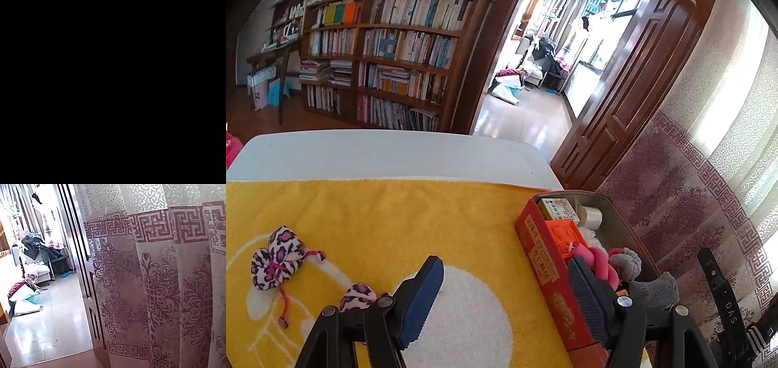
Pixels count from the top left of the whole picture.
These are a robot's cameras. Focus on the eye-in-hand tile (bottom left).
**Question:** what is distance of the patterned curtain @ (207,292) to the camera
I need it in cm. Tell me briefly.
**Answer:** The distance from the camera to the patterned curtain @ (207,292) is 28.6 cm.

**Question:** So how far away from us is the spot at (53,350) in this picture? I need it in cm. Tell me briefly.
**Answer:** The spot at (53,350) is at a depth of 175.7 cm.

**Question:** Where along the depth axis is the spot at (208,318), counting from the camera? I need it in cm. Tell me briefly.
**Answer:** The spot at (208,318) sits 29.6 cm from the camera.

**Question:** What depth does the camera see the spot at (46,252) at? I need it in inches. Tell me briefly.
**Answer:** The distance between the lens and the spot at (46,252) is 166.5 in.

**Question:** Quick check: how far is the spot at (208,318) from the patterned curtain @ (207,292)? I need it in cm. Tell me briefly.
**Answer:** The spot at (208,318) and the patterned curtain @ (207,292) are 4.0 cm apart.

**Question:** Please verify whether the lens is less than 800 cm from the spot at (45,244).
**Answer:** Yes

